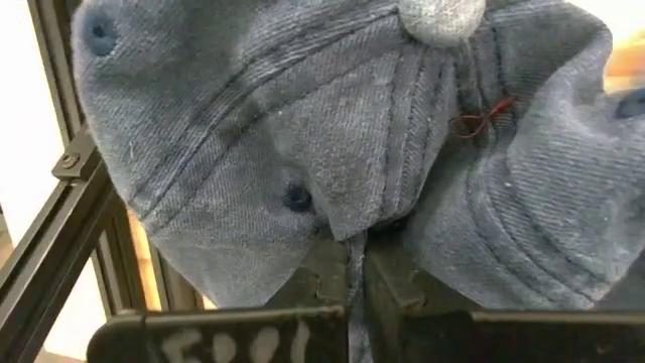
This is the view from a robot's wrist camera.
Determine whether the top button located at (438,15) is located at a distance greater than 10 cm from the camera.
No.
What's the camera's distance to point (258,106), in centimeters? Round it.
8 cm.
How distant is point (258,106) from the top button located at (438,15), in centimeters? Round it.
5 cm.
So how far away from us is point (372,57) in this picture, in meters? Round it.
0.08 m.
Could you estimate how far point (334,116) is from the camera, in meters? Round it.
0.08 m.
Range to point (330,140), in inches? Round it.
3 in.
